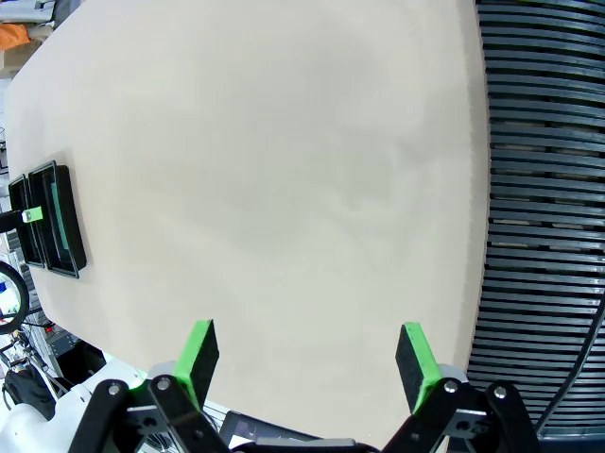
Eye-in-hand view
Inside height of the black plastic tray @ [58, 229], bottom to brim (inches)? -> 1.0
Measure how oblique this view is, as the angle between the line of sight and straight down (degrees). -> 30
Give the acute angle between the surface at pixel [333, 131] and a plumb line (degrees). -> 90
